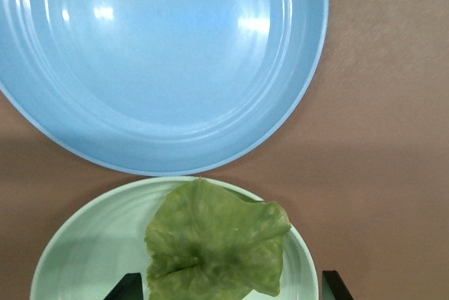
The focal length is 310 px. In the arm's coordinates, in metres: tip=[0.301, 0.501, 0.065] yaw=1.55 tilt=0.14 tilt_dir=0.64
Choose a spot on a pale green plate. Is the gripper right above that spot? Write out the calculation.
Pale green plate: pixel (79, 234)
Spot straight below the gripper: (233, 261)
Gap right in the picture ≈ -0.103 m
Gap up in the picture ≈ 0.004 m
Picture right, in the arm's axes = (cos(yaw), sin(yaw)) = (cos(1.55), sin(1.55)) = (0.021, 1.000)
Picture up, in the arm's axes = (-sin(yaw), cos(yaw)) = (-1.000, 0.021)
Move = gap right × picture right + gap up × picture up = -0.103 × (0.021, 1.000) + 0.004 × (-1.000, 0.021) = (-0.006, -0.103) m
Goal = tip + move = (0.301, 0.501) + (-0.006, -0.103) = (0.295, 0.398) m
Distance to move = √((-0.006)² + (-0.103)²) = 0.103 m
Lined up (within 0.02 m)? 0.103 ≥ 0.02, so no
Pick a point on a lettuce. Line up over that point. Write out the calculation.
Lettuce: pixel (213, 251)
Spot straight below the gripper: (233, 261)
Gap right in the picture ≈ -0.010 m
Gap up in the picture ≈ 0.006 m
Picture right, in the arm's axes = (cos(yaw), sin(yaw)) = (cos(1.55), sin(1.55)) = (0.021, 1.000)
Picture up, in the arm's axes = (-sin(yaw), cos(yaw)) = (-1.000, 0.021)
Move = gap right × picture right + gap up × picture up = -0.010 × (0.021, 1.000) + 0.006 × (-1.000, 0.021) = (-0.006, -0.010) m
Goal = tip + move = (0.301, 0.501) + (-0.006, -0.010) = (0.295, 0.491) m
Distance to move = √((-0.006)² + (-0.010)²) = 0.012 m
Already lined up (within 0.02 m)? 0.012 < 0.02, so yes
